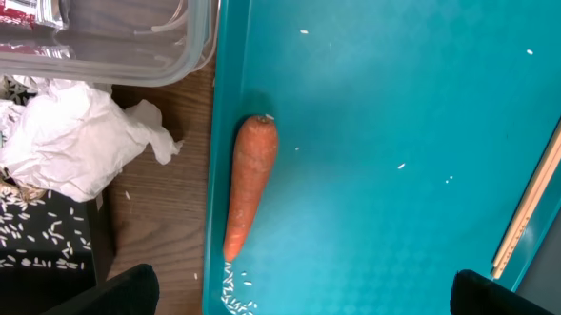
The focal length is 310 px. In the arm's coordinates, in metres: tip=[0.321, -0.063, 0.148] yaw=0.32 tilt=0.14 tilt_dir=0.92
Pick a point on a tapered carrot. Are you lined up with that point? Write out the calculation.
Tapered carrot: pixel (257, 143)
Spot straight below the gripper: (281, 142)
Gap right in the image ≈ -0.016 m
Gap up in the image ≈ 0.008 m
Image right, in the arm's axes = (cos(yaw), sin(yaw)) = (cos(0.32), sin(0.32)) = (0.949, 0.315)
Image up, in the arm's axes = (-sin(yaw), cos(yaw)) = (-0.315, 0.949)
Move = gap right × image right + gap up × image up = -0.016 × (0.949, 0.315) + 0.008 × (-0.315, 0.949) = (-0.018, 0.003) m
Goal = tip + move = (0.321, -0.063) + (-0.018, 0.003) = (0.303, -0.060) m
Length of the move = √((-0.018)² + 0.003²) = 0.018 m
Lined up (within 0.02 m)? 0.018 < 0.02, so yes
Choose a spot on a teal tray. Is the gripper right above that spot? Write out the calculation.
Teal tray: pixel (413, 89)
Spot straight below the gripper: (281, 142)
Gap right in the image ≈ 0.100 m
Gap up in the image ≈ 0.040 m
Image right, in the arm's axes = (cos(yaw), sin(yaw)) = (cos(0.32), sin(0.32)) = (0.949, 0.315)
Image up, in the arm's axes = (-sin(yaw), cos(yaw)) = (-0.315, 0.949)
Move = gap right × image right + gap up × image up = 0.100 × (0.949, 0.315) + 0.040 × (-0.315, 0.949) = (0.082, 0.069) m
Goal = tip + move = (0.321, -0.063) + (0.082, 0.069) = (0.403, 0.006) m
Length of the move = √(0.082² + 0.069²) = 0.107 m
Lined up (within 0.02 m)? 0.107 ≥ 0.02, so no
